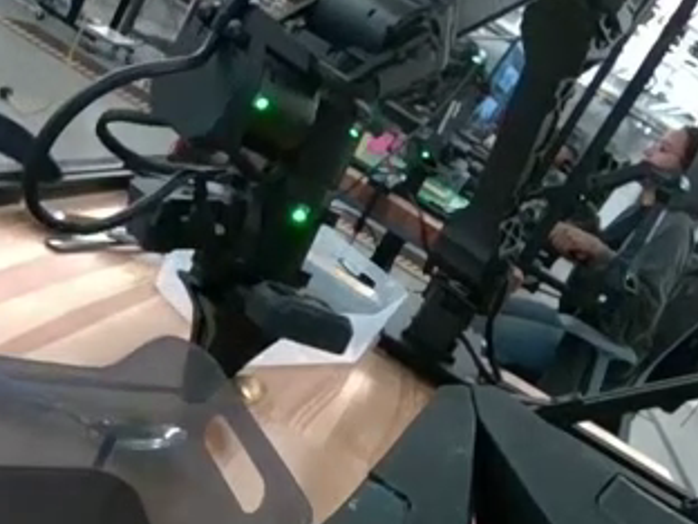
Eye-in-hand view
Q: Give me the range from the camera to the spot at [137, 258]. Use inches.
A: The camera is 25.7 in from the spot at [137, 258].
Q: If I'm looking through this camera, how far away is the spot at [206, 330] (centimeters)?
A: Estimated at 44.8 cm.
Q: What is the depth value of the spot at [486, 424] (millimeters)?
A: The spot at [486, 424] sits about 88 mm away.
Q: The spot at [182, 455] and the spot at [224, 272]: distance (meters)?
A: Best guess: 0.108 m.
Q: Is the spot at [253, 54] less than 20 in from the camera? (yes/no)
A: yes
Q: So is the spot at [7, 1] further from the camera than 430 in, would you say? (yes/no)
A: no
